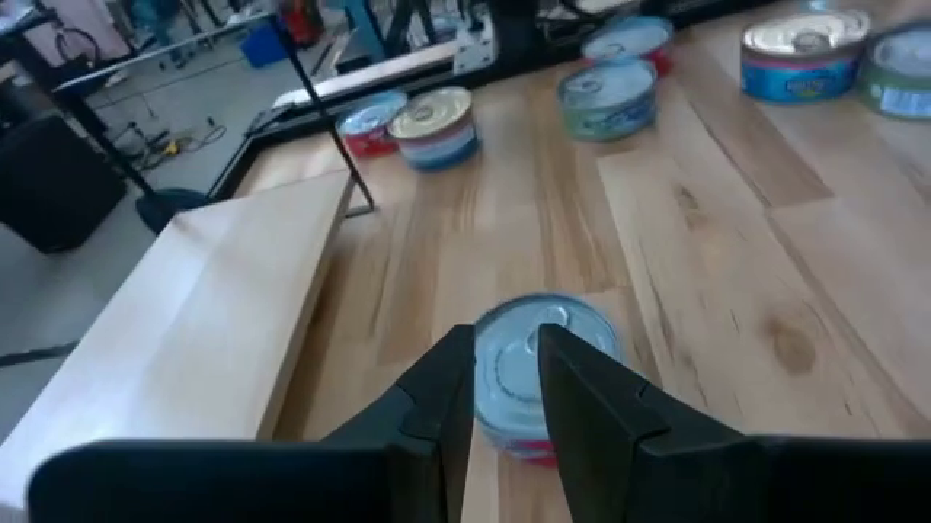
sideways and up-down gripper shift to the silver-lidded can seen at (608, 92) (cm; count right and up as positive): (10.8, 5.8)
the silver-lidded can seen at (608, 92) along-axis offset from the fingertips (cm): 33.0
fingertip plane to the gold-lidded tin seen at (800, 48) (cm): 28.1
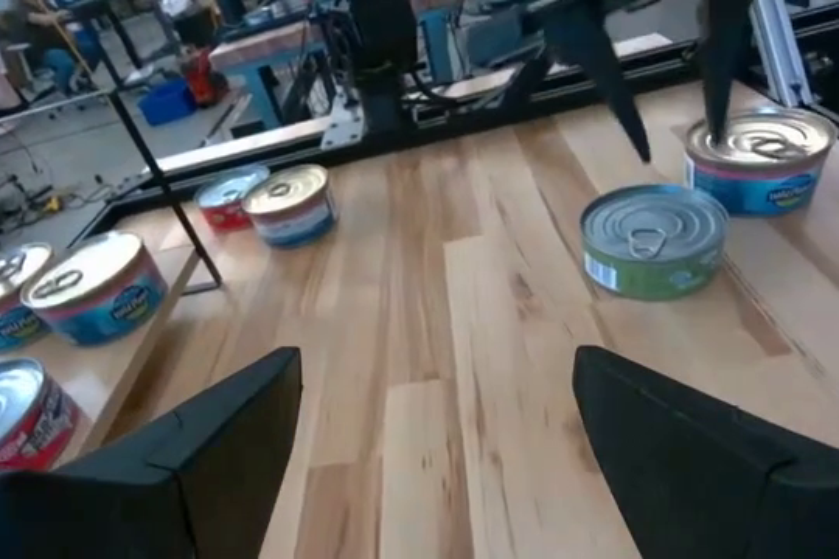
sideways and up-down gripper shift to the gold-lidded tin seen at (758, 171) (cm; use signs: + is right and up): (22.4, 1.4)
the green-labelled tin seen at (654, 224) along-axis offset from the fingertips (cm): 21.5
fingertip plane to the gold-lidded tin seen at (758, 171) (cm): 23.4
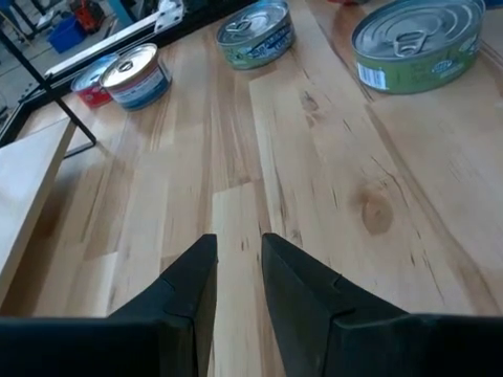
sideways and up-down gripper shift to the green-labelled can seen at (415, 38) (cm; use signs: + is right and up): (13.6, 7.7)
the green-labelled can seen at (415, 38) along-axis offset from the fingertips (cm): 17.0
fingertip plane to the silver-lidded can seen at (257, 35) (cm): 29.0
